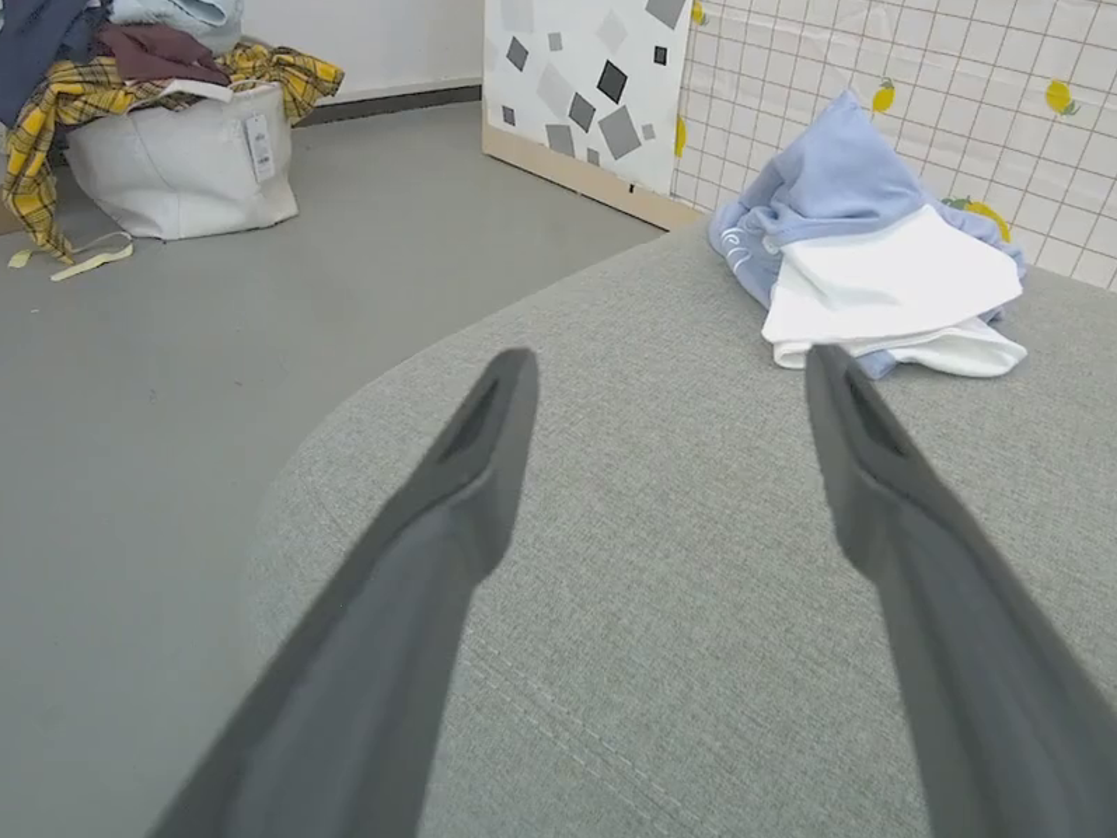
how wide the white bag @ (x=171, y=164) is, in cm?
22.3
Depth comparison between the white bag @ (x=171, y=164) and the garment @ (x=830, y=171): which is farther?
white bag
